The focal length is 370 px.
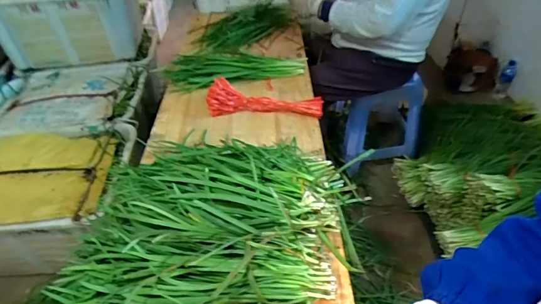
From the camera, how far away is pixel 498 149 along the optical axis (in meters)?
1.43

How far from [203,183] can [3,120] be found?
3.973ft

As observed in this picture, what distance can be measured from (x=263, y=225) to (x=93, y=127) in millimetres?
1067

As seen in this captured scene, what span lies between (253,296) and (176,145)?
1.518ft

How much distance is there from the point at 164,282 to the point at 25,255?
969 mm

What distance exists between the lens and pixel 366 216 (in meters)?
1.57

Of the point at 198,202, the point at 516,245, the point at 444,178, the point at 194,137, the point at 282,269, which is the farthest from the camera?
the point at 444,178

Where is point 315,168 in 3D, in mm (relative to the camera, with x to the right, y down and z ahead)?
(96, 34, 787)

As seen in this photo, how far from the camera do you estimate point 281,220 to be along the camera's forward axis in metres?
0.64

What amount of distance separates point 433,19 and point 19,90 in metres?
1.83

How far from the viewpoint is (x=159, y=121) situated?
3.405 ft

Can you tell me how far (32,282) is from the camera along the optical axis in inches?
54.43

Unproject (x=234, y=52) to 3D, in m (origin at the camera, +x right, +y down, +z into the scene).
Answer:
(-0.131, -0.360, 1.328)

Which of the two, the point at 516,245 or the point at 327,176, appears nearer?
the point at 516,245

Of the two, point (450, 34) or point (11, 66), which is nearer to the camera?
point (11, 66)

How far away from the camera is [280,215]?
64.1cm

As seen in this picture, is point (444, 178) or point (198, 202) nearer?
point (198, 202)

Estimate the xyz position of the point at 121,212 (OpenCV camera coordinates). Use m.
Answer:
(-0.288, 0.117, 0.708)

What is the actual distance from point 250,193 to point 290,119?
406 millimetres

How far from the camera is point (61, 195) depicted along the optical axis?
46.67 inches

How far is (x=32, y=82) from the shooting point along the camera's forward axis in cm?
173.7

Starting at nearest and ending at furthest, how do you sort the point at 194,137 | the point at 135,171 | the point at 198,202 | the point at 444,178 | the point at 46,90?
the point at 198,202, the point at 135,171, the point at 194,137, the point at 444,178, the point at 46,90

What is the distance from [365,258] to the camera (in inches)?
56.09
